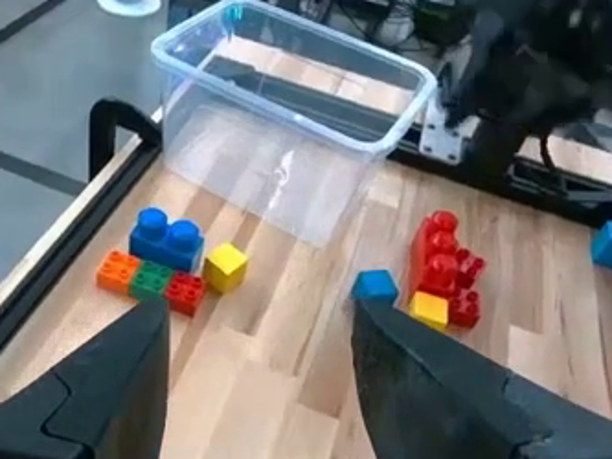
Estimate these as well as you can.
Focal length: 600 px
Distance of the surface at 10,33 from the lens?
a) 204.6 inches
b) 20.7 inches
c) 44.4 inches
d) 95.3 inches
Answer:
d)
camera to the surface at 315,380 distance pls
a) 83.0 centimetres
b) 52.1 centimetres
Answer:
b)
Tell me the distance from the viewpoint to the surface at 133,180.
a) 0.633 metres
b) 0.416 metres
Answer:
a)
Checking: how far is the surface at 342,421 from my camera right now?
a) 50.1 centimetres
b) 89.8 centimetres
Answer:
a)
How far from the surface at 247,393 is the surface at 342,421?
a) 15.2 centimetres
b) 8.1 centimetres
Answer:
b)
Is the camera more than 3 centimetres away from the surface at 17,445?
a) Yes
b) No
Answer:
a)
